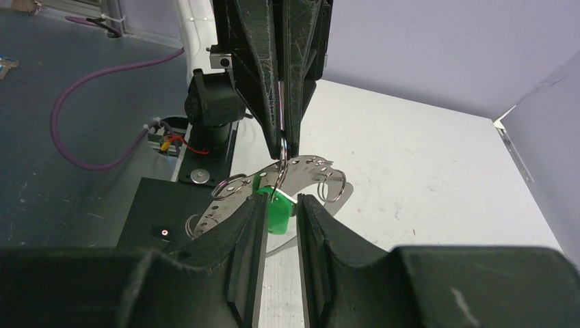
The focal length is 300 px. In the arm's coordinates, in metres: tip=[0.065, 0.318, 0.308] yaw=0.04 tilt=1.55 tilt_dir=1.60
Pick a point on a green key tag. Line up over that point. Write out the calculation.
Green key tag: pixel (280, 206)
Going straight down, the gripper lands at: (281, 199)
Offset right in the picture ~ -0.001 m
Offset up in the picture ~ -0.005 m
Picture right, in the arm's axes = (cos(yaw), sin(yaw)) = (cos(0.04), sin(0.04)) = (0.999, 0.040)
Picture up, in the arm's axes = (-sin(yaw), cos(yaw)) = (-0.040, 0.999)
Move = offset right * picture right + offset up * picture up = -0.001 * (0.999, 0.040) + (-0.005) * (-0.040, 0.999) = (-0.001, -0.005) m
Goal = tip + move = (0.065, 0.318) + (-0.001, -0.005) = (0.064, 0.313) m
Distance to move = sqrt((-0.001)**2 + (-0.005)**2) = 0.005 m
Lined up already (within 0.02 m)? 0.005 < 0.02, so yes
